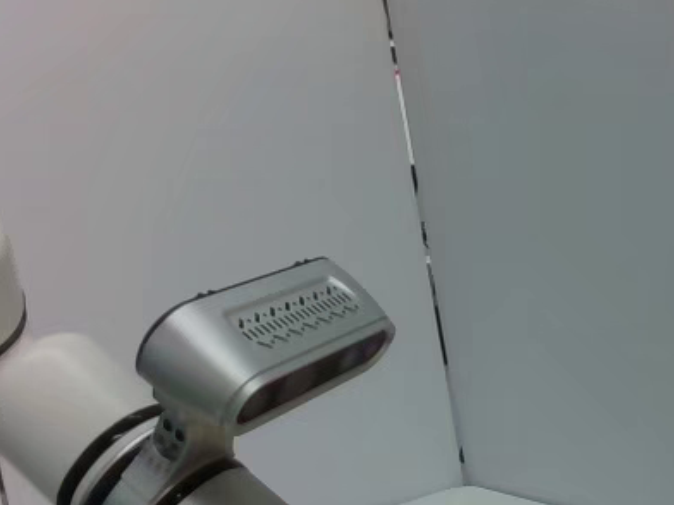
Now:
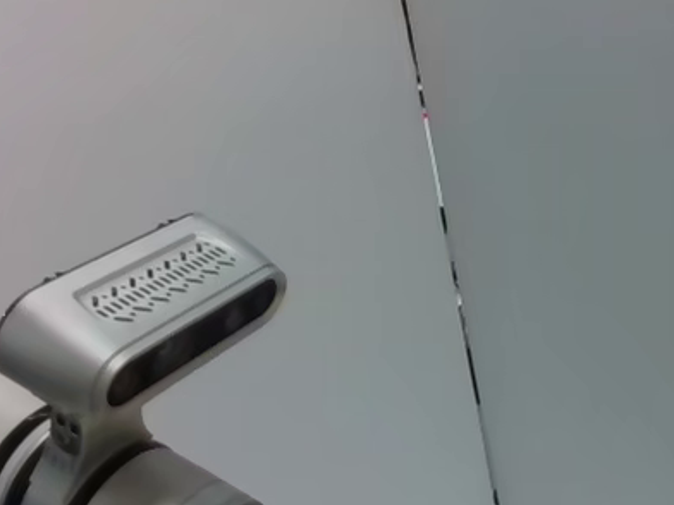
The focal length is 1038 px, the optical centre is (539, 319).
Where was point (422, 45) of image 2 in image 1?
out of view
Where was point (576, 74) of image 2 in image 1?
[550, 32]
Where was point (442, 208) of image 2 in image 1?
[413, 166]
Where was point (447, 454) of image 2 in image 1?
[413, 411]
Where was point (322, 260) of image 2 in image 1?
[290, 214]
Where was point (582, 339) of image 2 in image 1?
[549, 299]
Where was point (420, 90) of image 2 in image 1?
[392, 46]
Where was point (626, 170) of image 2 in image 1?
[598, 131]
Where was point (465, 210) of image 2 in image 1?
[435, 167]
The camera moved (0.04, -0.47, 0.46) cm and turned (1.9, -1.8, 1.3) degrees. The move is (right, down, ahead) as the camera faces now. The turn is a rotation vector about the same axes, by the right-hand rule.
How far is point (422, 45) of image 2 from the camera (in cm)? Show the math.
In image 1: out of view, so can't triangulate
Depth by eye ≈ 97.7 cm
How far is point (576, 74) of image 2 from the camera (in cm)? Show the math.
In image 1: (550, 32)
Lens distortion: small
Without the rotation = (550, 32) rotated by (-1.9, 1.8, -1.3) degrees = (576, 68)
Disparity in y = 68 - 74 = -6 px, too small to triangulate
Depth by eye ≈ 79.7 cm
